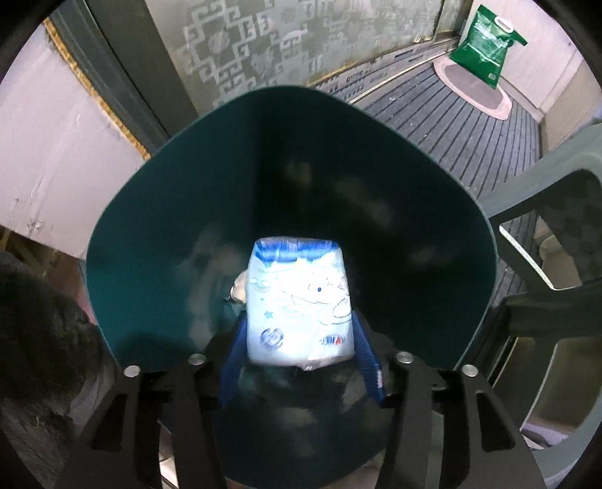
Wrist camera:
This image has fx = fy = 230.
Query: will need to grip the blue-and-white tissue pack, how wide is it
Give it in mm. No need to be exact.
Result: 53 millimetres
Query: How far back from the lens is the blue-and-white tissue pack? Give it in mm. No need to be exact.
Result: 117 millimetres
